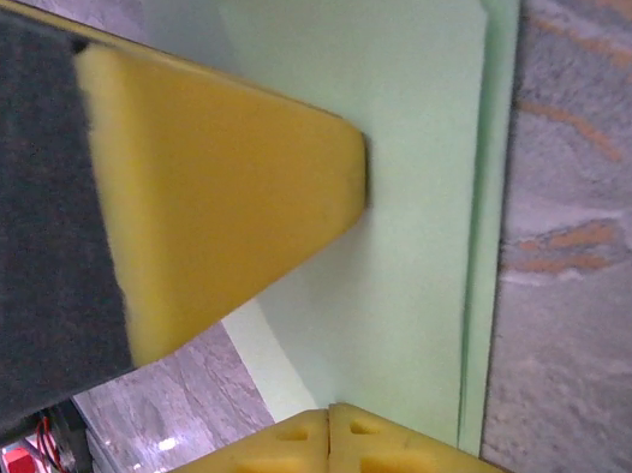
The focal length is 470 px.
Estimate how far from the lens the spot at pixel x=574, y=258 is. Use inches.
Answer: roughly 2.1 in
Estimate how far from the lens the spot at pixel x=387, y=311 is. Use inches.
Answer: roughly 3.0 in
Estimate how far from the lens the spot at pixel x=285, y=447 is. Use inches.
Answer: roughly 2.9 in
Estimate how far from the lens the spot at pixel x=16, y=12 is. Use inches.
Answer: roughly 1.7 in
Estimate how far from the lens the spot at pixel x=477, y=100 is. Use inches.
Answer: roughly 2.3 in
